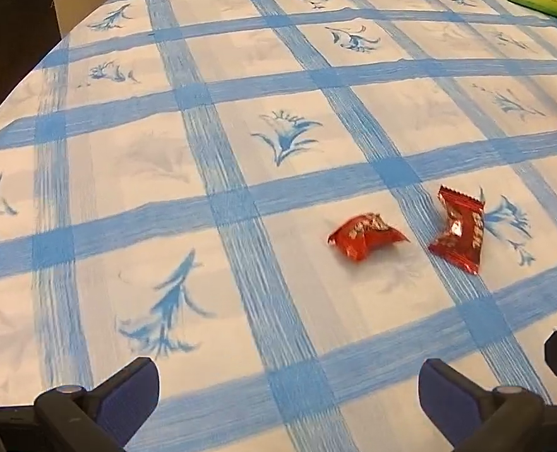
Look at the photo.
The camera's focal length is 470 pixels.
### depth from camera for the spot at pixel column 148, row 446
195 millimeters.

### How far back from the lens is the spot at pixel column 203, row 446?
197 millimeters.

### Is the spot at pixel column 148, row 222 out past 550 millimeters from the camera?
No.

